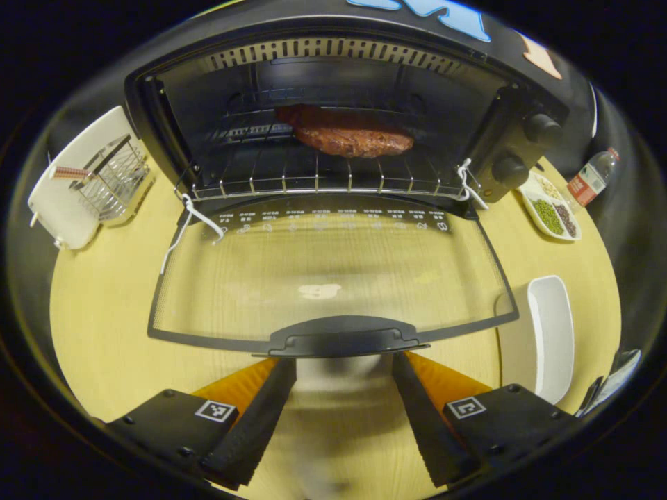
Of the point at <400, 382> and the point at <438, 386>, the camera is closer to the point at <438, 386>.
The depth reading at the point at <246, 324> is 15.1 centimetres.
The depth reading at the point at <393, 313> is 16.0 centimetres.
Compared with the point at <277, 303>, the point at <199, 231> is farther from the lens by 3.0 centimetres.
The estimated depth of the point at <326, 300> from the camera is 16.4 centimetres.
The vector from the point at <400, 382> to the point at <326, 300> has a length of 8.7 centimetres.
